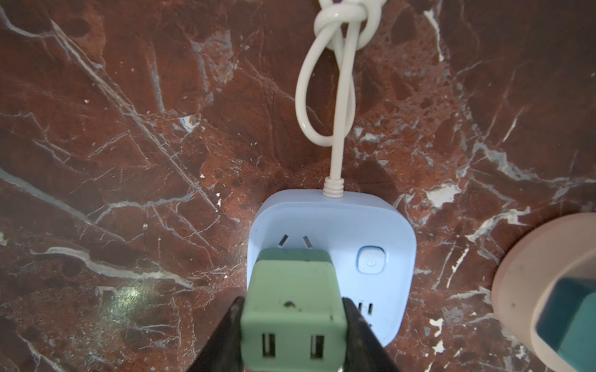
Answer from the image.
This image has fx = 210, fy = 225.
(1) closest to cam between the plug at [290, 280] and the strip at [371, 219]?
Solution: the plug
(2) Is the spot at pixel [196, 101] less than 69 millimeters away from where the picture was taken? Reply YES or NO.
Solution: NO.
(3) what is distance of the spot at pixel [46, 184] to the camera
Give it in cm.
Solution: 14.9 centimeters or so.
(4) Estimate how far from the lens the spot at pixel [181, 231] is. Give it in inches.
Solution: It's about 6.1 inches away.
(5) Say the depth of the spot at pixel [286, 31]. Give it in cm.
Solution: The spot at pixel [286, 31] sits about 12.1 centimeters away.
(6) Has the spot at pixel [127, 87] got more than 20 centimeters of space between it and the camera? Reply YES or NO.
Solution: NO.
